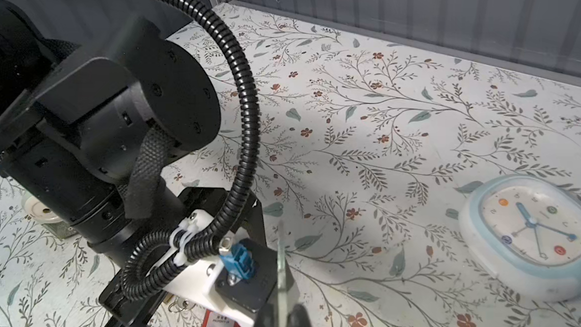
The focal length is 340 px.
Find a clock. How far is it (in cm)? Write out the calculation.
Position in the image: (539, 242)
Edges: (503, 283), (565, 192)
Size in the image = √((565 - 503)² + (283 - 192)²) = 110 px
Actual size ≈ 10.1 cm
Distance = focal length × actual size / size in the image = 340 × 10.1 / 110 = 31.2 cm
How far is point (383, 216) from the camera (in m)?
0.369
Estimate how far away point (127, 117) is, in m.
0.160
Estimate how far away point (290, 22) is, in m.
0.724
